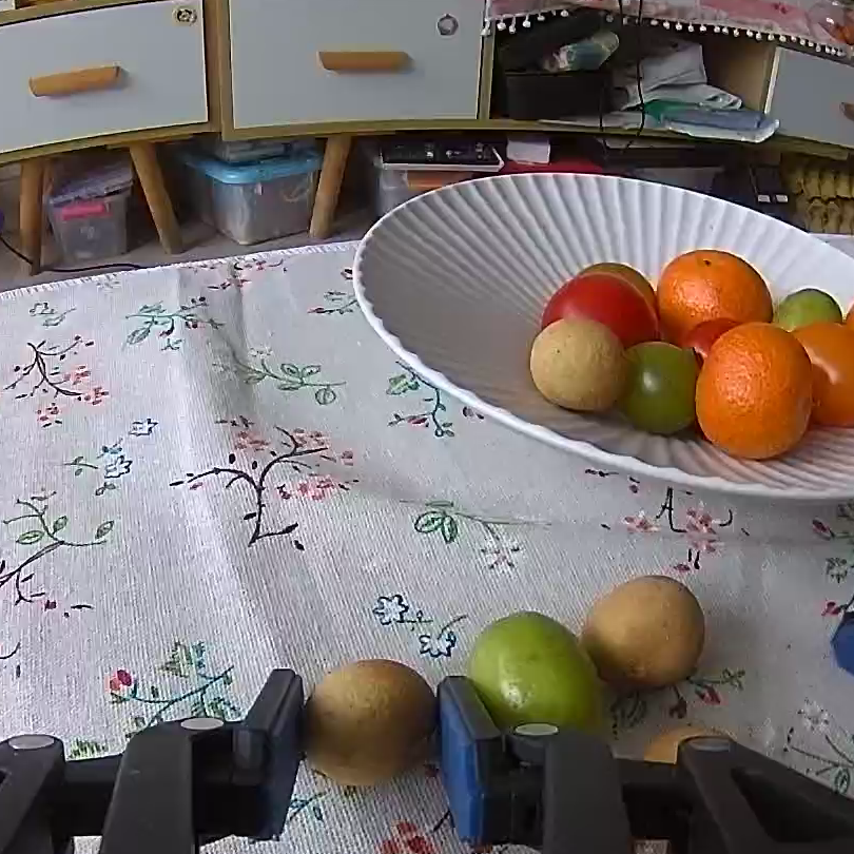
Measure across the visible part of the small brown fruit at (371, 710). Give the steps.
Real size ≈ 2.5 cm
Edge pixels: (369, 788), (373, 660)
Apparent size = √((373 − 369)² + (788 − 660)²) = 128 px
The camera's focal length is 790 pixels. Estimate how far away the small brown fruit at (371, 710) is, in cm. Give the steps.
Distance from the camera = focal length × real size / apparent size = 790 × 2.5 / 128 = 15.4 cm
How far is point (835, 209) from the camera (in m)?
1.267
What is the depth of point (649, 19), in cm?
96.5
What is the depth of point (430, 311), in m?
0.234
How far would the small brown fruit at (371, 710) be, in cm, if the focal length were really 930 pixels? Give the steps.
Distance from the camera = focal length × real size / apparent size = 930 × 2.5 / 128 = 18.2 cm
